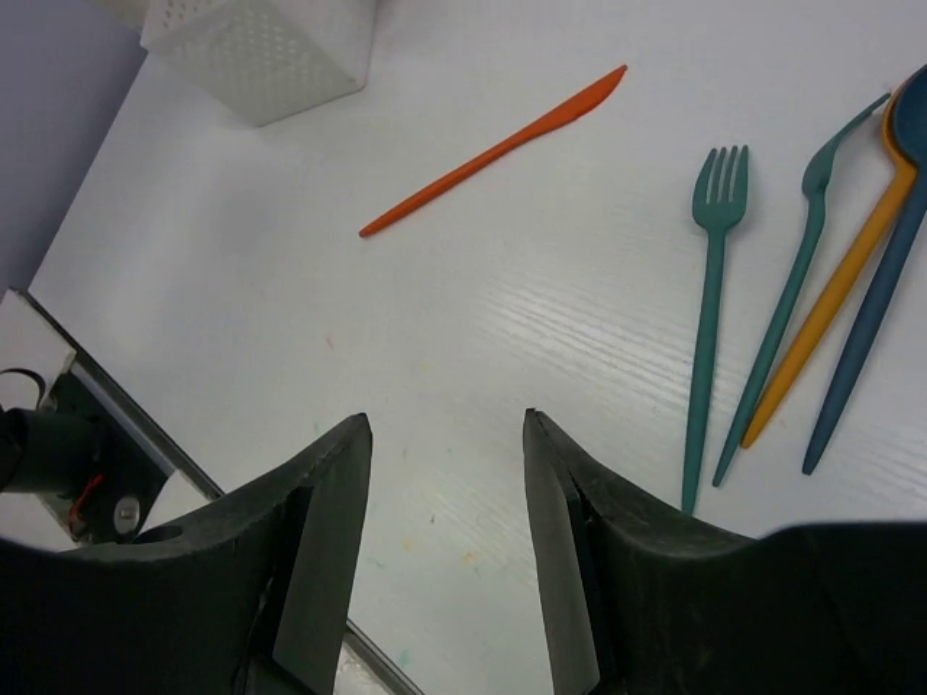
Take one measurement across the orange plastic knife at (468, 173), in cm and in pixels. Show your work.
True size: about 18.1 cm
Opposite edges: (366, 237), (622, 78)
Size in the image = sqrt((622 - 366)^2 + (237 - 78)^2) = 301 px
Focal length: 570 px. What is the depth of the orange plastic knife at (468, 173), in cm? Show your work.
Depth = focal length * true size / size in the image = 570 * 18.1 / 301 = 34.3 cm
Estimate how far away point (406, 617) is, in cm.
29.9
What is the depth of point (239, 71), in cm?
40.9
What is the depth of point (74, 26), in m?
0.575
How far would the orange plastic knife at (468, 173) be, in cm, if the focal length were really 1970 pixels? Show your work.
Depth = focal length * true size / size in the image = 1970 * 18.1 / 301 = 118.5 cm
